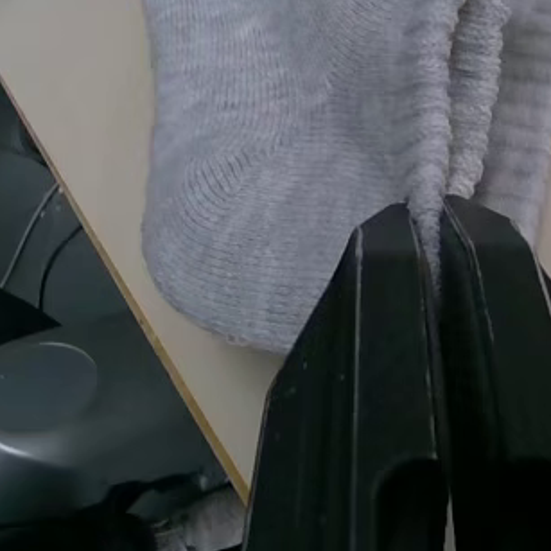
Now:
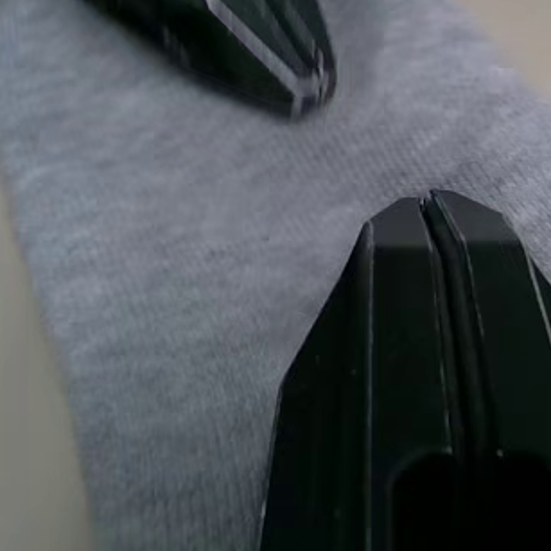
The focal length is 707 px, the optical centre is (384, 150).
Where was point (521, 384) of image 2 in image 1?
on the gripper
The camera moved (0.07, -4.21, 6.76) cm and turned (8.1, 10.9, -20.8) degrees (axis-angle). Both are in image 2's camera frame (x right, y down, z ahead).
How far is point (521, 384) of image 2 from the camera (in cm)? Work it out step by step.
Match in image 1: it moves with the camera, so can't triangulate
Estimated depth ~ 6.0 cm
